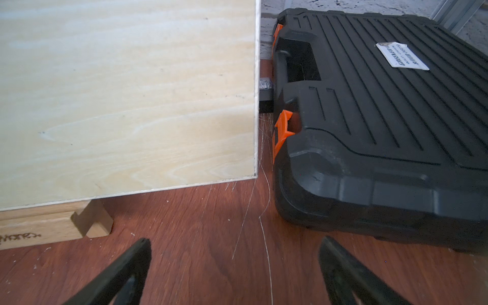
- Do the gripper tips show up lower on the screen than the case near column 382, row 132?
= yes
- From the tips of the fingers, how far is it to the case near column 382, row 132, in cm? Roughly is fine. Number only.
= 14
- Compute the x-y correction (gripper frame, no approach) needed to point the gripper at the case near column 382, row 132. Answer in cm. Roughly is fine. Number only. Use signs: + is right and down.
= (12, -4)
